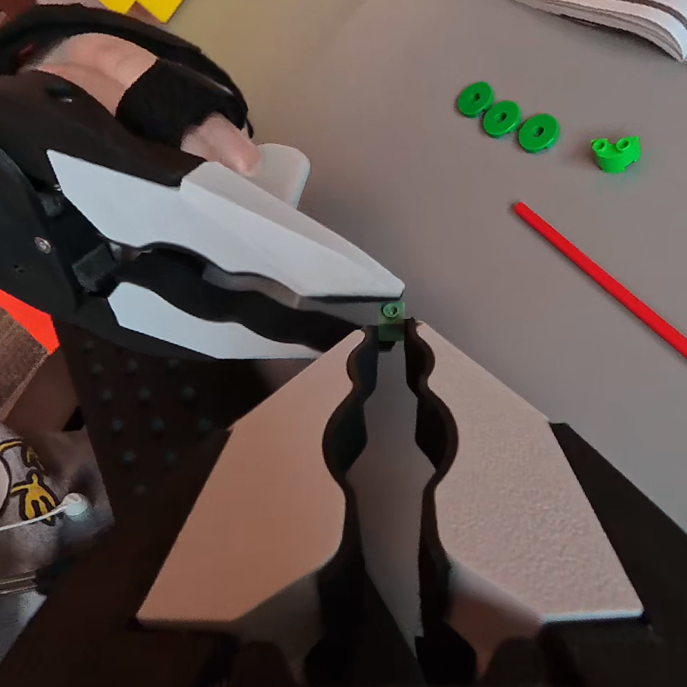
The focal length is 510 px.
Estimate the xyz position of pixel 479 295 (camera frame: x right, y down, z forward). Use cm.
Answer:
(5.7, -1.8, 20.1)

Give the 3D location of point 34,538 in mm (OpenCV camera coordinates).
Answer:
(-152, 100, 269)

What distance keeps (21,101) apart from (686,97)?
8.28 inches

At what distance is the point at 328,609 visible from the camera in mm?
71

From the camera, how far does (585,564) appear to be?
6.5cm

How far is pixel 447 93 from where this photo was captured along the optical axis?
9.51 inches

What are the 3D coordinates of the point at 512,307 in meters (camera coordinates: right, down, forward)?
(0.067, -0.013, 0.192)

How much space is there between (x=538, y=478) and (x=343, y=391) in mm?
43

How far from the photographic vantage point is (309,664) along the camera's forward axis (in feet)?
0.563

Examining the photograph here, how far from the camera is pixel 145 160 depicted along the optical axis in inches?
5.58

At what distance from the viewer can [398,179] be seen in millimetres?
244

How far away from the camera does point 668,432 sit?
5.85 inches

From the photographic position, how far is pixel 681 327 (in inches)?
6.12

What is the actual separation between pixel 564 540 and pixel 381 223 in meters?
0.193

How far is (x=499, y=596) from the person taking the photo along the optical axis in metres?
0.062
